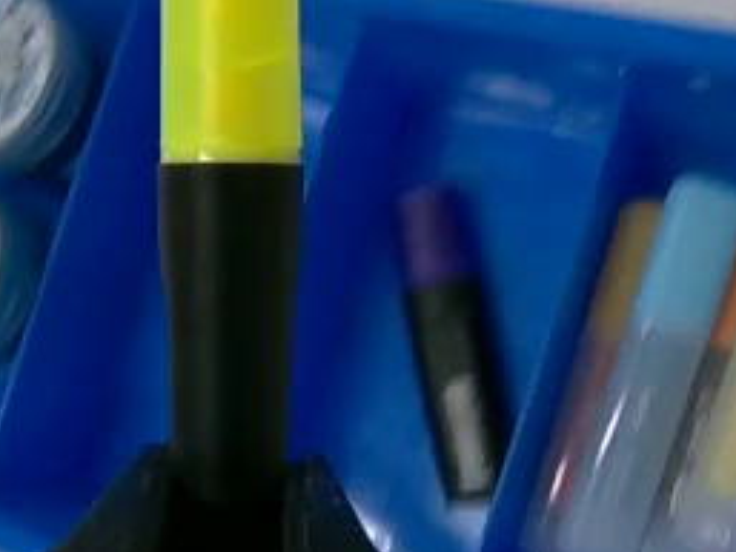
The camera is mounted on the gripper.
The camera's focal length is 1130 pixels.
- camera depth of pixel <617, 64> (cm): 31.0
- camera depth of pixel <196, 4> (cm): 11.6
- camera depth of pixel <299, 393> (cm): 37.8
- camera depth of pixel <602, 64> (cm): 31.4
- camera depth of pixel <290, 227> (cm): 12.1
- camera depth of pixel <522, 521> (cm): 33.7
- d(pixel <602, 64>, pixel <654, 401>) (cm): 9.7
